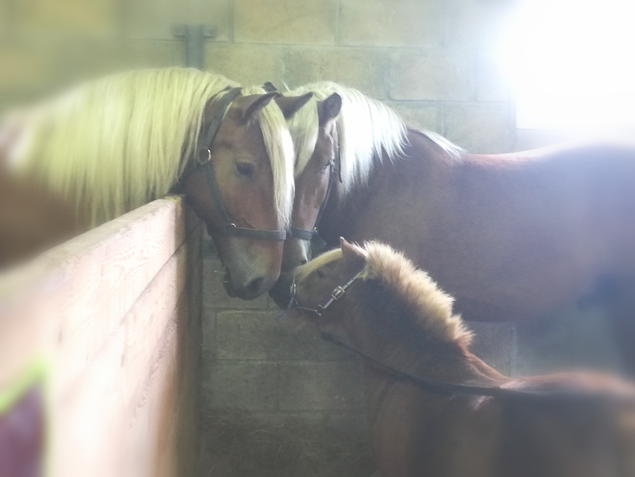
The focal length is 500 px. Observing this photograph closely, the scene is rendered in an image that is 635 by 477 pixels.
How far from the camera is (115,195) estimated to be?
55.8 inches

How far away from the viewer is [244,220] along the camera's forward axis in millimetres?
1437

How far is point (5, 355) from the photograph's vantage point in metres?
0.29

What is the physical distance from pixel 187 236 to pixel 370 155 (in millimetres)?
687

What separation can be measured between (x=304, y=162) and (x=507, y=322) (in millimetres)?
1156

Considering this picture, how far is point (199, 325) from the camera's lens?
1.97 meters

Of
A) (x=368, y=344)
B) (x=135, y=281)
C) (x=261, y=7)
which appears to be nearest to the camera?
(x=135, y=281)

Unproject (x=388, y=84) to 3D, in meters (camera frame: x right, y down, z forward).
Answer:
(0.30, -0.65, 2.11)

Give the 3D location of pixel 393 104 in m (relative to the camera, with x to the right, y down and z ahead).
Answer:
(0.32, -0.57, 2.12)

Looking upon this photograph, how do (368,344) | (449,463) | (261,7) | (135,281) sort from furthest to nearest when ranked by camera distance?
(261,7) → (368,344) → (449,463) → (135,281)

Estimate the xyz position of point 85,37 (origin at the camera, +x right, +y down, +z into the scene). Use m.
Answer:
(-0.55, -0.48, 1.18)

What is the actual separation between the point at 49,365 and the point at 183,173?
1.18m

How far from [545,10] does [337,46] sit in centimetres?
94

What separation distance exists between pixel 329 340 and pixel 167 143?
737mm

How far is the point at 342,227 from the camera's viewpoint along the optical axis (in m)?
1.78

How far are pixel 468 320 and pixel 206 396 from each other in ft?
3.62

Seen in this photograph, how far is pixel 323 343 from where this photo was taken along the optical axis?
207cm

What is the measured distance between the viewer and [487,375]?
118 cm

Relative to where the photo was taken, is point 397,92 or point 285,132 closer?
point 285,132

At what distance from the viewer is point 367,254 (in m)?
1.33

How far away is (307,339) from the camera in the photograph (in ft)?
6.84

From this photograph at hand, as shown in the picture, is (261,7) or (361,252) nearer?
(361,252)

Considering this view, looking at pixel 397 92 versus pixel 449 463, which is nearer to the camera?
pixel 449 463
